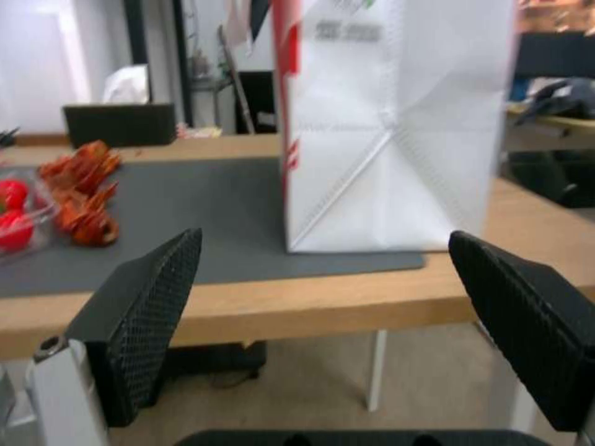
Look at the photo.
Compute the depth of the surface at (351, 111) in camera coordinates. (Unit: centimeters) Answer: 27.6
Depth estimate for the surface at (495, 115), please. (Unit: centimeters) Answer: 27.7
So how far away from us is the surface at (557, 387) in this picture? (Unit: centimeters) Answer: 7.3
